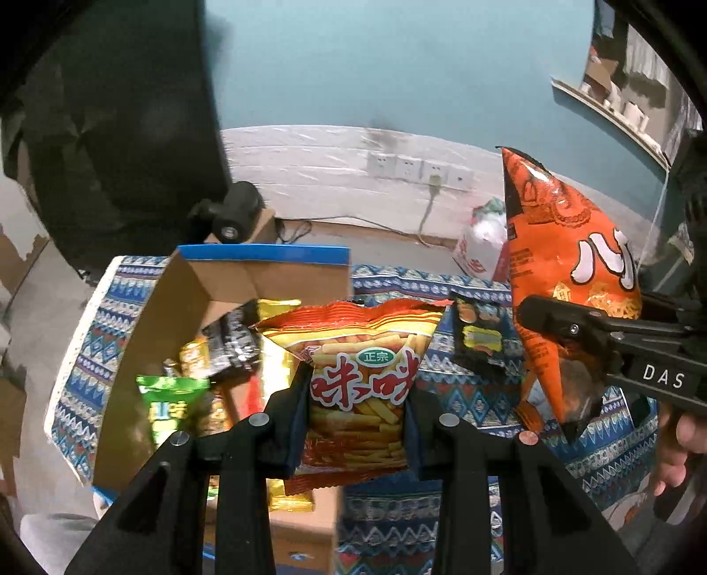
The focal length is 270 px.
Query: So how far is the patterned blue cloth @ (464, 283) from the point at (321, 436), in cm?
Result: 35.2cm
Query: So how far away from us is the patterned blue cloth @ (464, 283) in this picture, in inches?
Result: 15.3in
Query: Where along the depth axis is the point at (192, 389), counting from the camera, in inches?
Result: 9.3in
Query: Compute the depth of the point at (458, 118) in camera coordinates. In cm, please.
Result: 61.2cm
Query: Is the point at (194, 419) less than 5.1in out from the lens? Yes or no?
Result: no
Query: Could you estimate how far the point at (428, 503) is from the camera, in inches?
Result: 8.5in
